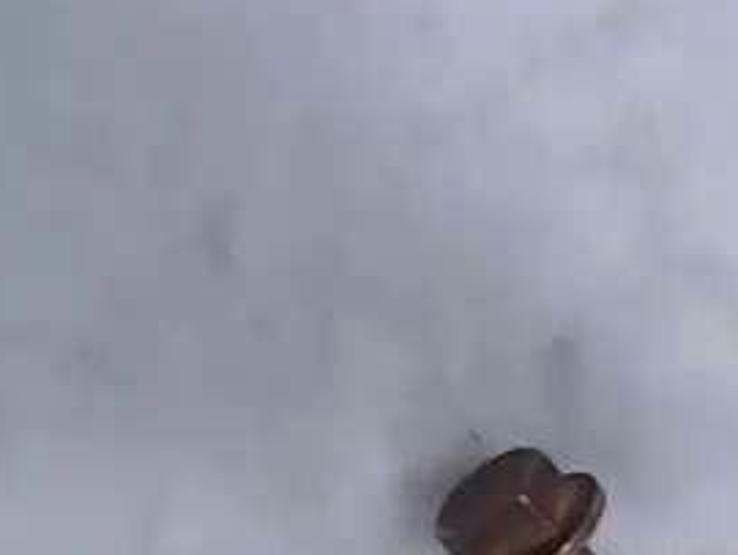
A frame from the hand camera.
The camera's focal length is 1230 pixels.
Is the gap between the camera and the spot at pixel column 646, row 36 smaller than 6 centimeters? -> no
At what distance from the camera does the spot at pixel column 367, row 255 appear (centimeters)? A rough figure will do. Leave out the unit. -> 15
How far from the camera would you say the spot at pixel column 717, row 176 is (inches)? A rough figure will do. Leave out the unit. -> 6
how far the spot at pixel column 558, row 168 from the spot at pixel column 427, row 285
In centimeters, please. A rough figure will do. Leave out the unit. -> 2
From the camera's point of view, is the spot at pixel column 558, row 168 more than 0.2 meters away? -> no
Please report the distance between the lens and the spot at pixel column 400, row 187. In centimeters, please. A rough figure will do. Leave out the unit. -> 15
